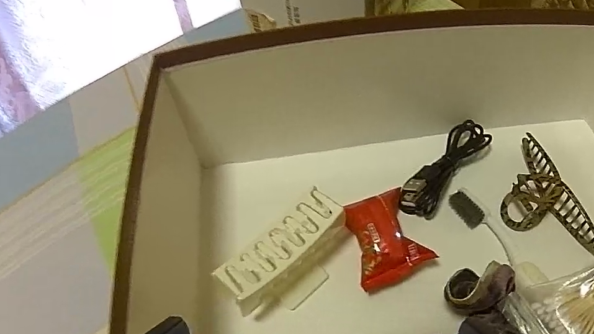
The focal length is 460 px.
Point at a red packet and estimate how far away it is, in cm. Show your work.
Pixel: (390, 256)
Edges: (373, 197), (402, 279)
Size in pixels = sqrt((402 - 373)^2 + (279 - 197)^2) = 87 px
Real size: about 5.8 cm
Distance = focal length * real size / size in pixels = 460 * 5.8 / 87 = 30.7 cm
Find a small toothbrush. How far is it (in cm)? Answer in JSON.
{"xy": [465, 206], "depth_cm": 31.5}
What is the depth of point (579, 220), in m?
0.30
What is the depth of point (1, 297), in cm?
30.8
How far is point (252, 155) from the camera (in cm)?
35.8
